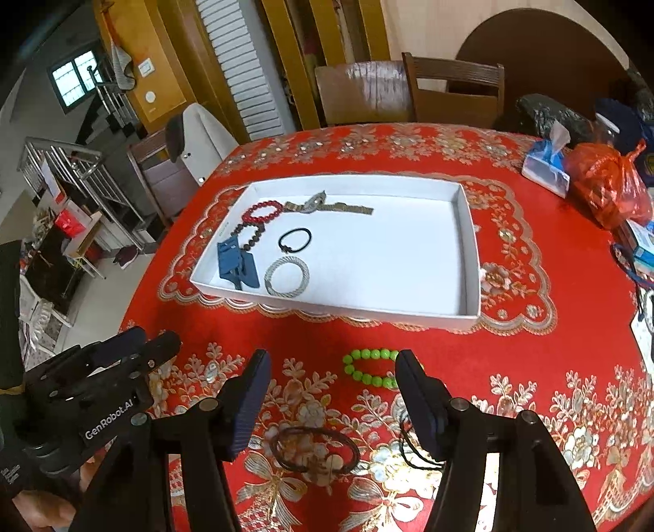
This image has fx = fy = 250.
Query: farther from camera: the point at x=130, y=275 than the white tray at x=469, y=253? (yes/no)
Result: Yes.
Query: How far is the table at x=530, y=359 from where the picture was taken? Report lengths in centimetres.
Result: 18.9 centimetres.
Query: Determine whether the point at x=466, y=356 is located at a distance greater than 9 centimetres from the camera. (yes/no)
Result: Yes.
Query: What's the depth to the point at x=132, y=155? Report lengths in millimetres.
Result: 698 millimetres.
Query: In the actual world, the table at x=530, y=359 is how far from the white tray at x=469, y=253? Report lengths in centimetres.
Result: 13.5 centimetres.
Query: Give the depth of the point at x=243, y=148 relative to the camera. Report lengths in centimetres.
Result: 58.8 centimetres.
